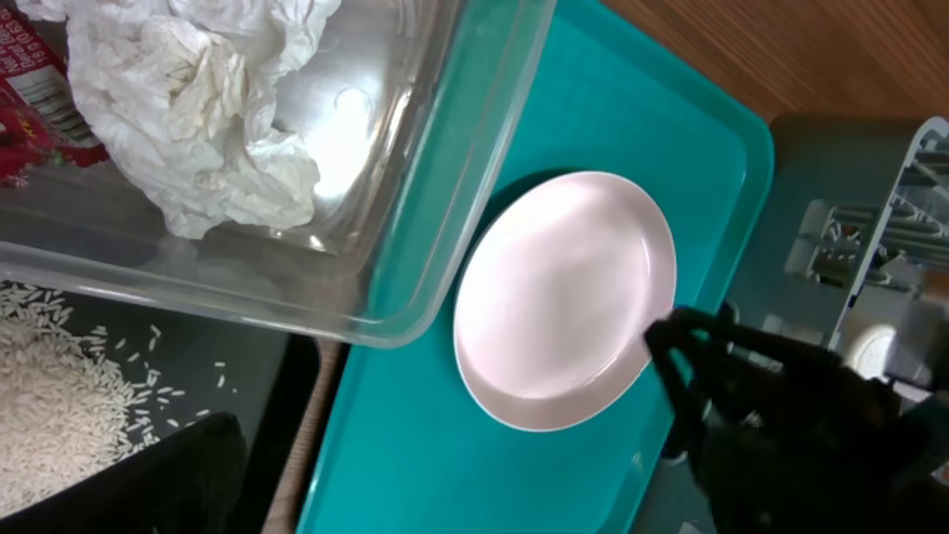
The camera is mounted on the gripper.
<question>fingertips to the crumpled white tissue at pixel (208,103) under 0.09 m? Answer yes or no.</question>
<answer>No</answer>
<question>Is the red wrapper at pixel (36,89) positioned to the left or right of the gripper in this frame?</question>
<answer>Left</answer>
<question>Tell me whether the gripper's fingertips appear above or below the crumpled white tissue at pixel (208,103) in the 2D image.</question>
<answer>Below</answer>
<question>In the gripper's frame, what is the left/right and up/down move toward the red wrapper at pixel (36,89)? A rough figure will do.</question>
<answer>Left 0.17 m / up 0.05 m</answer>
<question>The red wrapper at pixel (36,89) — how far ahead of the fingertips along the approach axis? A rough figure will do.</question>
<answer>0.13 m</answer>
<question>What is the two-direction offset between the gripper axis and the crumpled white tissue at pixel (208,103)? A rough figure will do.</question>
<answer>Left 0.10 m / up 0.05 m</answer>
